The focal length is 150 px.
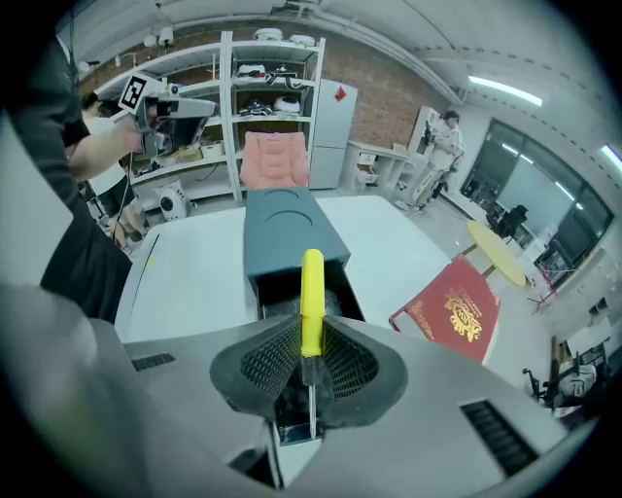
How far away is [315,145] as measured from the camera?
68.75 inches

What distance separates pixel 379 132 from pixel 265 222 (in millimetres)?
3425

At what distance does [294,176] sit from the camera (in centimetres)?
134.2

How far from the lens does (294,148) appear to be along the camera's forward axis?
4.685 ft

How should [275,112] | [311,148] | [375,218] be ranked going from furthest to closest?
[311,148], [275,112], [375,218]

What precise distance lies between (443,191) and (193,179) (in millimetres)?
5932

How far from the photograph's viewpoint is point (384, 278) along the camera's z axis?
0.28 metres

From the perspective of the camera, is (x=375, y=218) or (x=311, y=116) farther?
(x=311, y=116)

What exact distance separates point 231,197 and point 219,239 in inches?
78.72

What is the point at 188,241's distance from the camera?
0.29 metres

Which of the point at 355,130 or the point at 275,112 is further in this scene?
the point at 355,130

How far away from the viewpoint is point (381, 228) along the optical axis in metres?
0.41

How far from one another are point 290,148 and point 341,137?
2.695 ft

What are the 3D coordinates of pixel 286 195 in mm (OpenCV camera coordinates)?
(-59, -112, 326)

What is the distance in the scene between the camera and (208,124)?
45.07 inches

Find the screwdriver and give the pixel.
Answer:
(311, 293)

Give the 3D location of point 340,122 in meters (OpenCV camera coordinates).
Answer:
(0.377, -1.615, 1.593)

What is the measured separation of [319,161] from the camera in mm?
1926
